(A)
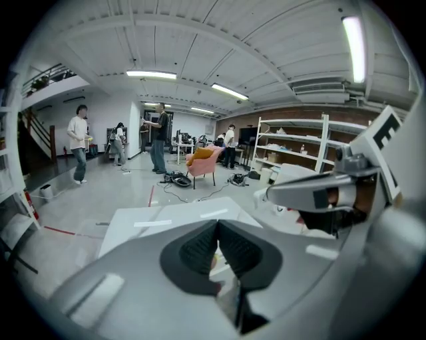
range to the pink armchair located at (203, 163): 1.91 m
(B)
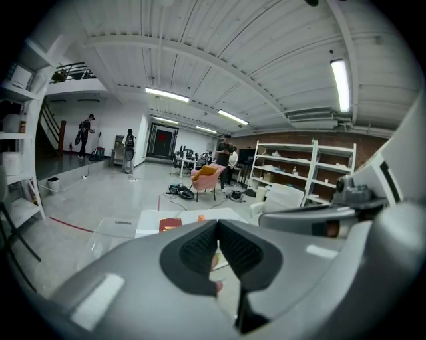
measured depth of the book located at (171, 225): 0.65 m
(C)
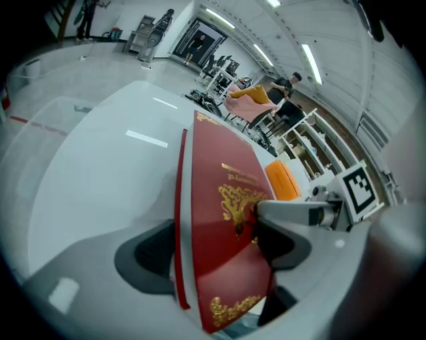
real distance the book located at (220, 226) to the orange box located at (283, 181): 0.32 m
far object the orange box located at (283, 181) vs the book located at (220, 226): The orange box
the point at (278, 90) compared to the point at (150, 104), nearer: The point at (150, 104)
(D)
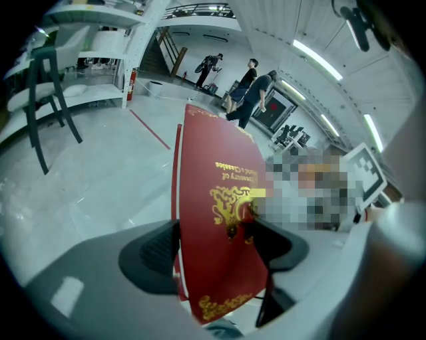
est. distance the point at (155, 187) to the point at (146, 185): 0.05 m
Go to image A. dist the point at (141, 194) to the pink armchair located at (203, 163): 1.26 m
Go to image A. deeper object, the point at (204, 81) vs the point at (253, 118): The point at (253, 118)
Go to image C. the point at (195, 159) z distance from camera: 0.10 m
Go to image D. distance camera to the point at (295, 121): 4.45 m
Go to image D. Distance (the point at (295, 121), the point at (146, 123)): 6.65 m
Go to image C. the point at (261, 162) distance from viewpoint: 0.40 m
